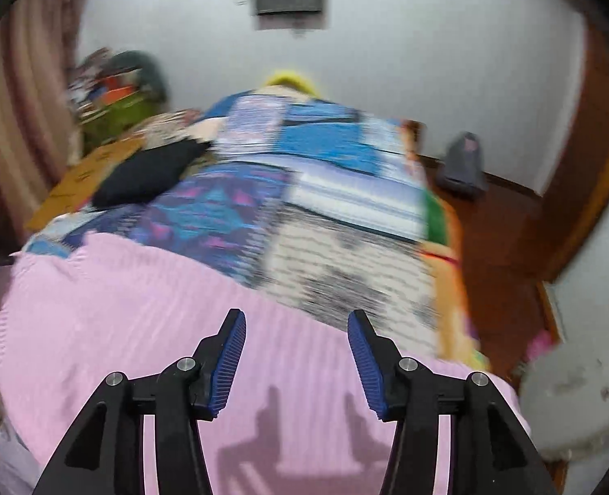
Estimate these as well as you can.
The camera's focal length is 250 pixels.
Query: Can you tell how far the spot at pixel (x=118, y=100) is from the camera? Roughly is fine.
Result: 108 cm
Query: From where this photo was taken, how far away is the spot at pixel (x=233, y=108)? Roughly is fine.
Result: 70 cm
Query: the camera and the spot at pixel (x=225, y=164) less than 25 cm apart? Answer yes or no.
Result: No
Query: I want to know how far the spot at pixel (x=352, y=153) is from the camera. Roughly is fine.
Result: 47 cm
